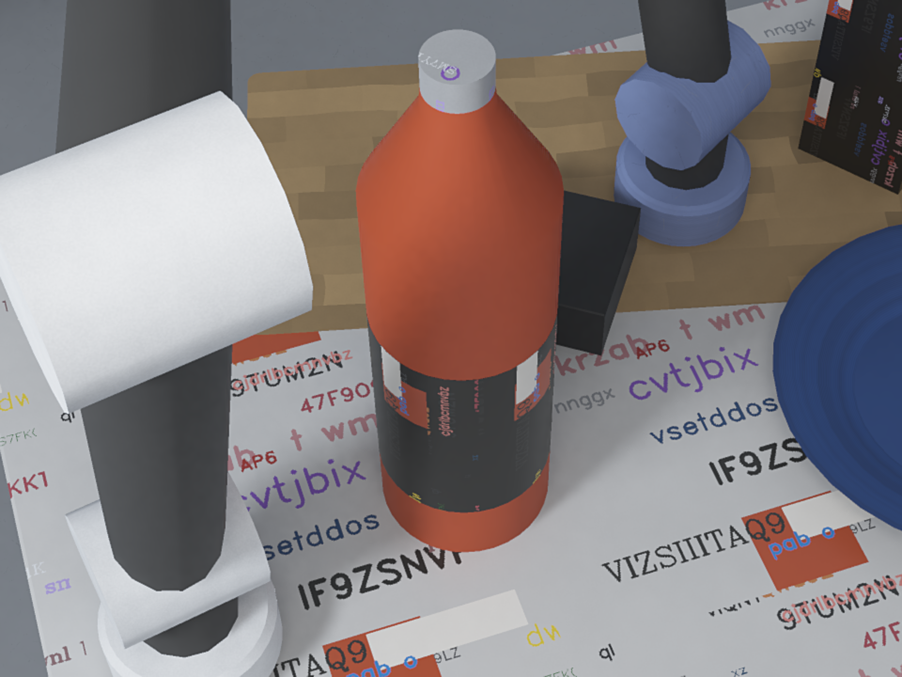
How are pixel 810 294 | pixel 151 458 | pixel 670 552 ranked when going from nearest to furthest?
pixel 151 458 < pixel 670 552 < pixel 810 294

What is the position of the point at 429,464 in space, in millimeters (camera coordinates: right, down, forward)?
(-10, 61, 846)

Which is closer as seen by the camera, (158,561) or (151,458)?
(151,458)

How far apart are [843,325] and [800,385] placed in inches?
2.16

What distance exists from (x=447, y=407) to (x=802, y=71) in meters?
0.42

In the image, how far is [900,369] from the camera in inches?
37.96

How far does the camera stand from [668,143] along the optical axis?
3.153 feet

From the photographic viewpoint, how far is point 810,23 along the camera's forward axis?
1.13 meters

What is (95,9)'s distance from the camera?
519 mm

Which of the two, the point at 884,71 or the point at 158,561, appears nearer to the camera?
the point at 158,561

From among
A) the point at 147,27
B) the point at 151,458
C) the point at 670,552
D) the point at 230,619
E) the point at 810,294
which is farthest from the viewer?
the point at 810,294

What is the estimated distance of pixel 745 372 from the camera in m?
0.97

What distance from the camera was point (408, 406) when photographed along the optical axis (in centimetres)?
81.4

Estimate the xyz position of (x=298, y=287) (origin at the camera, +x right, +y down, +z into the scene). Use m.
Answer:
(-0.041, -0.014, 0.473)

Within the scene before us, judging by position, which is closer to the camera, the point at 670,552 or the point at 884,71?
the point at 670,552

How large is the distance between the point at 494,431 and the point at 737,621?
169mm

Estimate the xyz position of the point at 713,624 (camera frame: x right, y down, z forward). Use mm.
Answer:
(131, 143, 882)

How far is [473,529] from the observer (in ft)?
2.92

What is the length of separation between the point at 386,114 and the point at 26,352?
26.6 centimetres

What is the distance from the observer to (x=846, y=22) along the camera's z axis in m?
0.97

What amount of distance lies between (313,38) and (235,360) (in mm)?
1333

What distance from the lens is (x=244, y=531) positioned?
781 millimetres

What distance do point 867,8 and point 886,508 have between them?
10.68 inches
